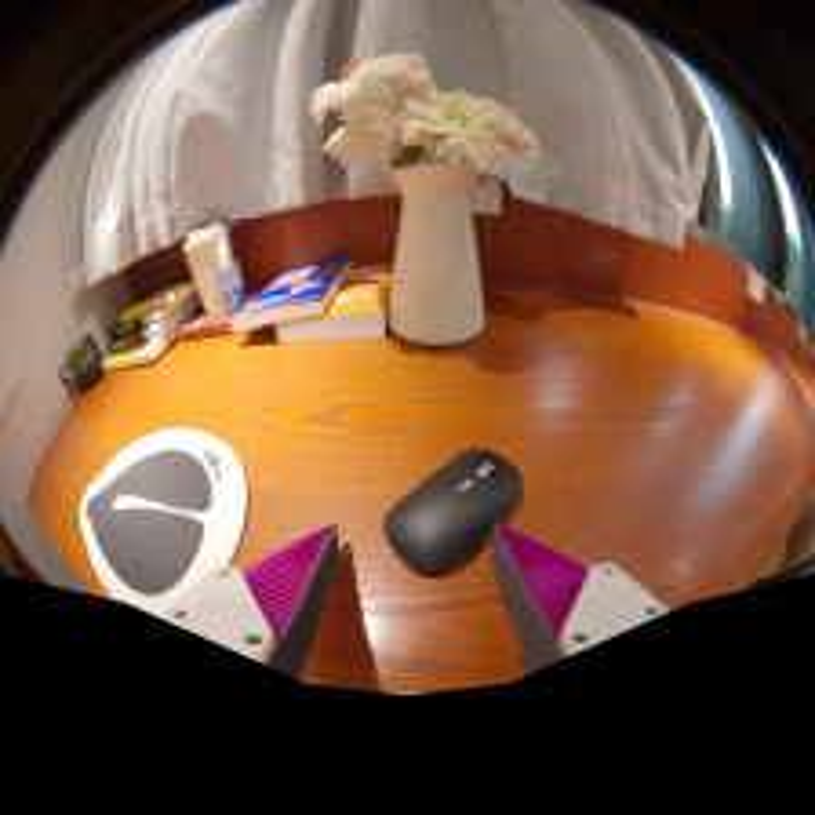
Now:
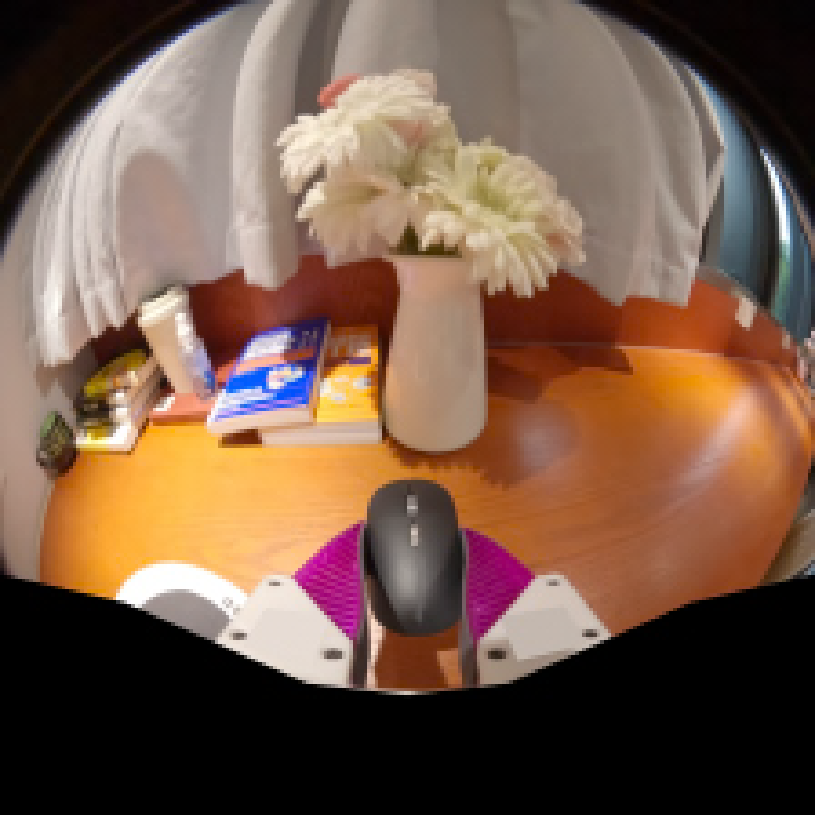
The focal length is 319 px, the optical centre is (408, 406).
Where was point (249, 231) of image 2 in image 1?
[286, 165]
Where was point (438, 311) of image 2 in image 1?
[430, 209]
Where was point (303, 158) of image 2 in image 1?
[324, 98]
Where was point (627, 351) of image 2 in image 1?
[636, 305]
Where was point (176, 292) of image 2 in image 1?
[219, 225]
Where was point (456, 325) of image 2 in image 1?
[446, 222]
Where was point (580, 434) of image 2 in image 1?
[579, 348]
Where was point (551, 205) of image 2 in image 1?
[500, 118]
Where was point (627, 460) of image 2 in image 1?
[629, 373]
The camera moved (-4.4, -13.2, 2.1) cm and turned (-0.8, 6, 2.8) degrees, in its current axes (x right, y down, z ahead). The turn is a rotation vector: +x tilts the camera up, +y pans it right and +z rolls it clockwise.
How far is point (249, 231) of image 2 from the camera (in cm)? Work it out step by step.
In image 1: (286, 165)
Lens distortion: too large to triangulate
Depth ≈ 24.9 cm
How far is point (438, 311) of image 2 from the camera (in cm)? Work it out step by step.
In image 1: (430, 209)
Lens distortion: too large to triangulate
Depth ≈ 27.4 cm
